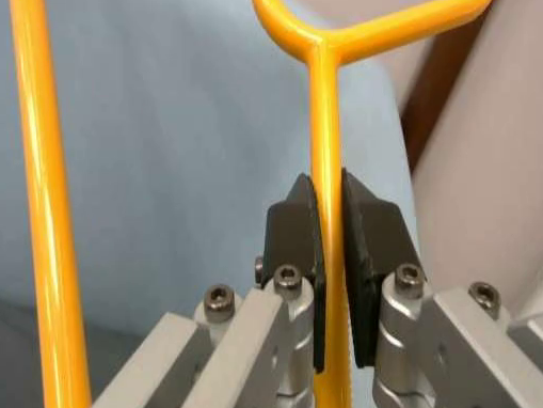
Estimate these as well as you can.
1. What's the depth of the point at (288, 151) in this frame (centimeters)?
roughly 40.4 centimeters
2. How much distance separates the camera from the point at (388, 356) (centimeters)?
roughly 8.7 centimeters
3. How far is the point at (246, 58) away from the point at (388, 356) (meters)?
roughly 0.341 meters
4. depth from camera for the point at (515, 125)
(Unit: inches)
roughly 19.6 inches
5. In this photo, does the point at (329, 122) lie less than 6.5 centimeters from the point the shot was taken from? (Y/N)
N
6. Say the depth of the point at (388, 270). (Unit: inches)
roughly 3.6 inches
